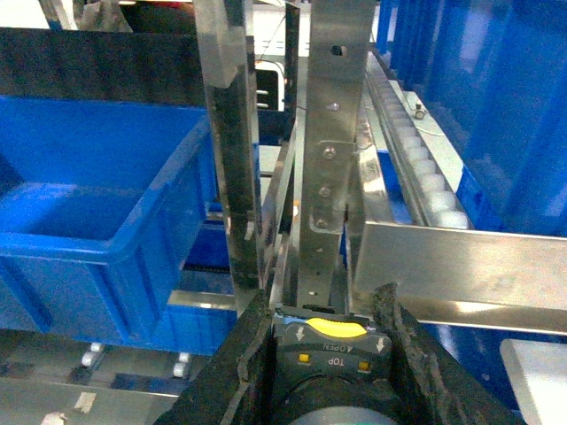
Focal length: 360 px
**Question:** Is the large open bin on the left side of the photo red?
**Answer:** No, the bin is blue.

**Question:** Distance between the spot at pixel (135,256) and the steel post at (328,150) please
Use centimetres. Answer in a sentence.
**Answer:** The distance of the spot at pixel (135,256) from the steel post at (328,150) is about 21.0 cm.

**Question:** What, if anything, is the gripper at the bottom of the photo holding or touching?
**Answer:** The gripper appears to be holding a dark rounded object with a yellow patch on it.

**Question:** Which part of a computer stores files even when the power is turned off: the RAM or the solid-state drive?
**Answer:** The solid-state drive keeps files when the power is off.

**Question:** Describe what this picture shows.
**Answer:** A black gripper points toward a metal frame with upright posts and a row of pale rollers, with a blue bin on the left and a tall blue surface on the right.

**Question:** Need the farther of the spot at pixel (551,140) and the steel post at (328,150) from the camera. Answer in a sentence.
**Answer:** Between the spot at pixel (551,140) and the steel post at (328,150), the more distant from the lens is the steel post at (328,150).

